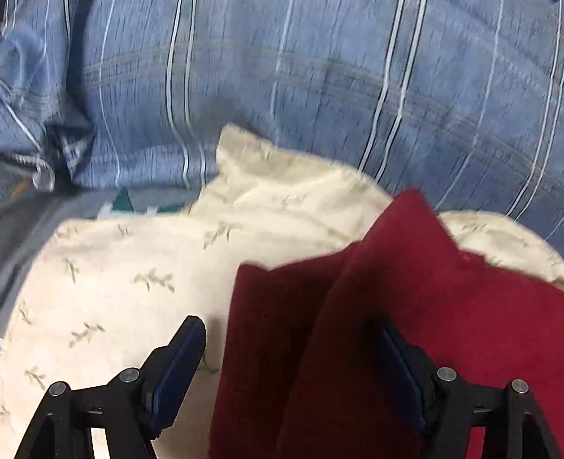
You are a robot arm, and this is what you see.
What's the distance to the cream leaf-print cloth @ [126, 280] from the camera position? About 12.0cm.
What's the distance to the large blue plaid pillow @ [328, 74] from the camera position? About 15.3cm.
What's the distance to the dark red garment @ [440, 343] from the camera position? About 10.4cm.
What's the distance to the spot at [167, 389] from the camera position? About 6.8cm.
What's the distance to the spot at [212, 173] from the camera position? About 18.1cm.
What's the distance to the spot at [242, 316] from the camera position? About 11.4cm.
